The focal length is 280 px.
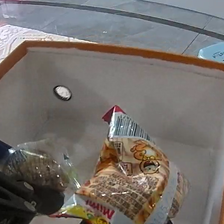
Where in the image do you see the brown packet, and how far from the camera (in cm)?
(40, 168), 18.3 cm

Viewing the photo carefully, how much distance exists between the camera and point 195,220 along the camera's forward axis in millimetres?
242

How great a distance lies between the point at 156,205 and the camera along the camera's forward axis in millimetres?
116

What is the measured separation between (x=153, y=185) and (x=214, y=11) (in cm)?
157.9

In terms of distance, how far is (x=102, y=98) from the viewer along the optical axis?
302 millimetres

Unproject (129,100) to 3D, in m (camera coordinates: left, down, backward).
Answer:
(-0.018, -0.012, -0.289)

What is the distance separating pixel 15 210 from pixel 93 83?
0.194 m

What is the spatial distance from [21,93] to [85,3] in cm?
161.1

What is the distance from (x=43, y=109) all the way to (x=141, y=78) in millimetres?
139

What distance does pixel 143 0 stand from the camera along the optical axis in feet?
5.518

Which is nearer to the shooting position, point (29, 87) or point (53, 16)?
point (29, 87)

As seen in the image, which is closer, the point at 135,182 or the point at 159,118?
the point at 135,182

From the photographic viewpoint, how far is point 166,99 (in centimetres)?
26.8

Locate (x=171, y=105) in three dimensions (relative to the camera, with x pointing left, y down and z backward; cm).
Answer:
(-5.9, -0.7, -27.0)

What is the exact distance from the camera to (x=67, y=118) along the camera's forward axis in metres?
0.345

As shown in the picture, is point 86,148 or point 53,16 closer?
point 86,148

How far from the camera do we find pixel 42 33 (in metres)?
0.568

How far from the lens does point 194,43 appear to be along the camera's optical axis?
1272mm
